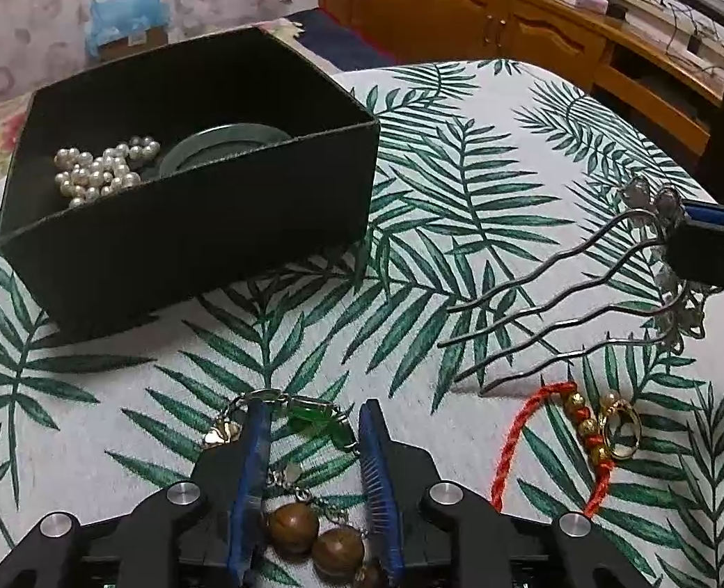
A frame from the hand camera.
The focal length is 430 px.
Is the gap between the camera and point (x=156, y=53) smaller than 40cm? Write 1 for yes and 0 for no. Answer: 1
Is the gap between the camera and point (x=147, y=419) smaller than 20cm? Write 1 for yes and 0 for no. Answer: 1
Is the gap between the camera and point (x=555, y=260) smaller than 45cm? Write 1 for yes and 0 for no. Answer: 1
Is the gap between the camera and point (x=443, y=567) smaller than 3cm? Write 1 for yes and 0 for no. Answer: 0
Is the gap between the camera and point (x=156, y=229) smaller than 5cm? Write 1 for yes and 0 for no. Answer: 0
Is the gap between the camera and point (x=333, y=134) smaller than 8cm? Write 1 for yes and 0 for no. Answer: 0
